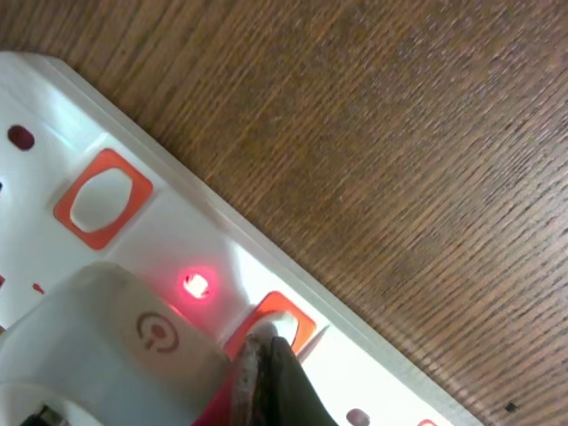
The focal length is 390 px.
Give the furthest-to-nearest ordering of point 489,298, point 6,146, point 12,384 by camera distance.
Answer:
point 489,298, point 6,146, point 12,384

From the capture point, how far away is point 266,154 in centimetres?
10.9

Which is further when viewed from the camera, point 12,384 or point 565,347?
point 565,347

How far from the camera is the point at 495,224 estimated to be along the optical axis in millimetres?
108

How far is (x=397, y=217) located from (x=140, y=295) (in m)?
0.071

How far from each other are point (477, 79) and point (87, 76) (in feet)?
0.344

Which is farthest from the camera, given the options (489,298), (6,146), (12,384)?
(489,298)

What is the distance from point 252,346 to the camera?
0.278 feet

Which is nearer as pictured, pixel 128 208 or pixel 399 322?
pixel 128 208

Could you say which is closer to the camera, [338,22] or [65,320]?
[65,320]

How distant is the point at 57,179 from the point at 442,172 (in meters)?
0.098

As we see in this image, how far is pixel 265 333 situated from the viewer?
9.5 centimetres

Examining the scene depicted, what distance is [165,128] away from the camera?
110 mm

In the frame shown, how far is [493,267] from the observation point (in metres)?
0.111

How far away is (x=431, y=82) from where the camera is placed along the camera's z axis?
0.325 feet

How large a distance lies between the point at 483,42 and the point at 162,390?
0.105m

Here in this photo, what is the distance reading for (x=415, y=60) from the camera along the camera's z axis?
9.8 centimetres

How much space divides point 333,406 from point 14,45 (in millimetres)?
134

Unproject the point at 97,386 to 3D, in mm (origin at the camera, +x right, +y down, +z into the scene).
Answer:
(-33, 30, 66)

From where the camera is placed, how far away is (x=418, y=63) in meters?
0.098

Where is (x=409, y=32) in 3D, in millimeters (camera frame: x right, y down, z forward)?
(31, -45, 97)

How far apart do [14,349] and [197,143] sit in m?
0.066

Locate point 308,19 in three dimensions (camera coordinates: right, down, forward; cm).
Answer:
(0.6, -4.9, 9.8)
